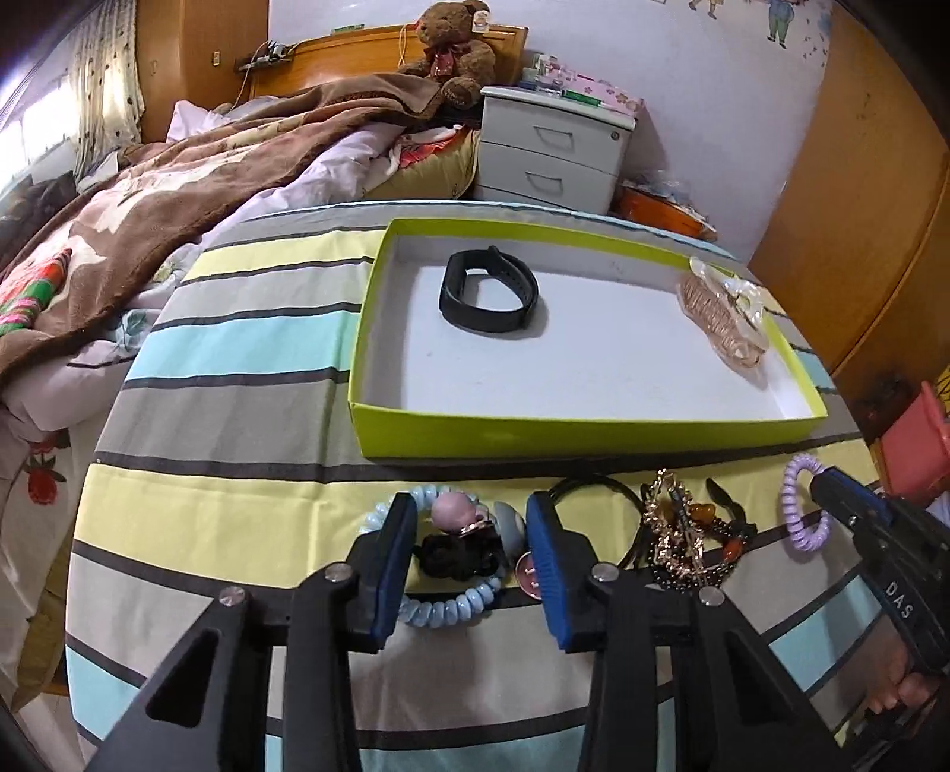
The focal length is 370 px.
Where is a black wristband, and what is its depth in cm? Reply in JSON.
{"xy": [503, 266], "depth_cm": 21.2}
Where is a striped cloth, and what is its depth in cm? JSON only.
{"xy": [229, 470], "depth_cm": 13.3}
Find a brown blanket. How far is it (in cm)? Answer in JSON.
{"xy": [193, 196], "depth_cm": 39.7}
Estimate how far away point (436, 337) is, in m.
0.186
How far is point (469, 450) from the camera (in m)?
0.139
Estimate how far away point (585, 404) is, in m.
0.171
